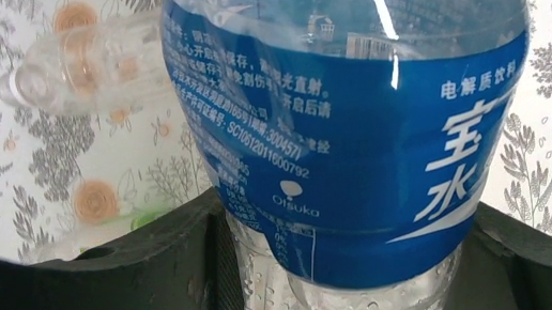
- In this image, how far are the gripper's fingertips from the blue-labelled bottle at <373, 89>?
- approximately 0.095 metres
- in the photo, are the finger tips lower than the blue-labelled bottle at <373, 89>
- yes
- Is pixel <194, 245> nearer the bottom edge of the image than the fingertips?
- yes
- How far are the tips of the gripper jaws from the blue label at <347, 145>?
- approximately 0.090 metres
